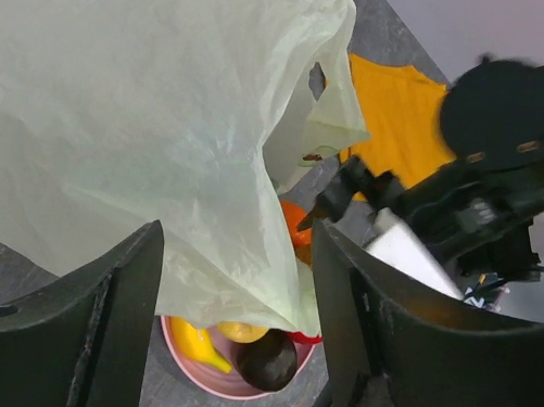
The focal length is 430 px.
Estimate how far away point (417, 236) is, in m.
0.272
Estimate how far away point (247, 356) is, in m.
0.438
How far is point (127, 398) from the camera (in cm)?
10.2
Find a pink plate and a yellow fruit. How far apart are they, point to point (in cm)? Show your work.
Pink plate: at (230, 386), depth ≈ 44.3 cm
Yellow fruit: at (192, 341), depth ≈ 42.3 cm
Offset across the image ≈ 6.7 cm
Depth offset = 44.3 - 42.3 = 2.0 cm
Straight-line distance = sqrt(offset across the image^2 + depth offset^2) = sqrt(6.7^2 + 2.0^2) = 7.0 cm
